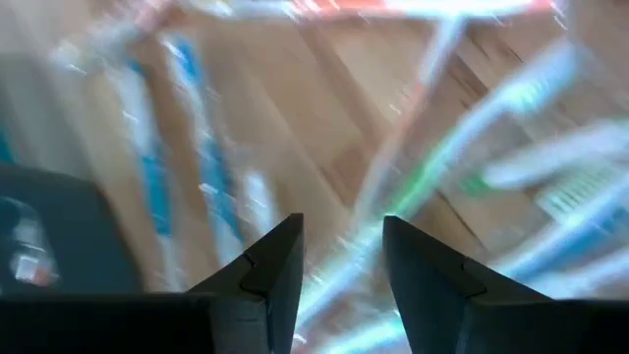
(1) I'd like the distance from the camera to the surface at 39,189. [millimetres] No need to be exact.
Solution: 176mm
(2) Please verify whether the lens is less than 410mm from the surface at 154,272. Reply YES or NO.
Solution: YES
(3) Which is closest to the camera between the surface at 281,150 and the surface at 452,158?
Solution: The surface at 452,158
